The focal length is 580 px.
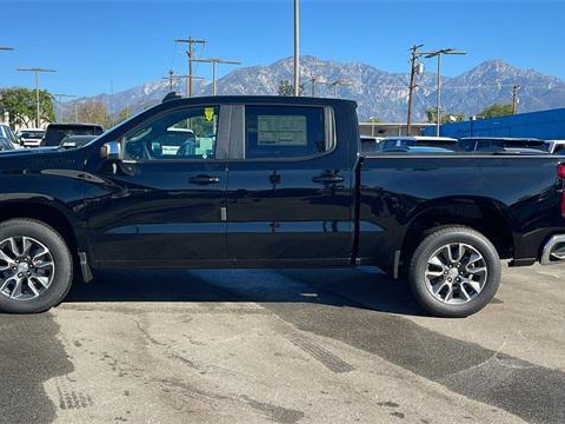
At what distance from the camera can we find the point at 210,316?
209 inches

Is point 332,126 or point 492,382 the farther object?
point 332,126

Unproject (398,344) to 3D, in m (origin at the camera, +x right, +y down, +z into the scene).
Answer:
(0.94, 1.07, 4.73)

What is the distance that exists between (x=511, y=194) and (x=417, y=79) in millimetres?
45465

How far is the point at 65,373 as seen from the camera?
3978 mm

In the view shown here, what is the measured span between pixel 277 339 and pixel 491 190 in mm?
2380

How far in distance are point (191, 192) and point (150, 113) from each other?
2.75ft

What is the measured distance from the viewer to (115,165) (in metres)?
5.07

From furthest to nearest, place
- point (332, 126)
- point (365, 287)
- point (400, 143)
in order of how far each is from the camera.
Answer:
1. point (400, 143)
2. point (365, 287)
3. point (332, 126)

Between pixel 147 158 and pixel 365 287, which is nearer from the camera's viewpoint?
pixel 147 158

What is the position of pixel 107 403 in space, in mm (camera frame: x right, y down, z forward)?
(-1096, 1199, 3573)

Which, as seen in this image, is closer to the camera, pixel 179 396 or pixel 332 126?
pixel 179 396

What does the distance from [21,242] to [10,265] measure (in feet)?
0.77

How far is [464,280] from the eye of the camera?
5.46 m

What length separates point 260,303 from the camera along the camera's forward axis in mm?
5789

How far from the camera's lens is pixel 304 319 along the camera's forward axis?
528 centimetres

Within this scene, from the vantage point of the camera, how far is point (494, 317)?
18.2 ft

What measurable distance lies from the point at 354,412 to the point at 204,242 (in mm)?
2194

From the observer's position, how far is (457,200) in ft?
17.6

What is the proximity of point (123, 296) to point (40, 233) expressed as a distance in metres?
1.19

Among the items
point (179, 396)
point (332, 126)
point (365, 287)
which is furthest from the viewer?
point (365, 287)

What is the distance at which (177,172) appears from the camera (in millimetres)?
5096

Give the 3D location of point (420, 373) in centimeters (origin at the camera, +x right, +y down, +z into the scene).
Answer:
(98, 115, 417)
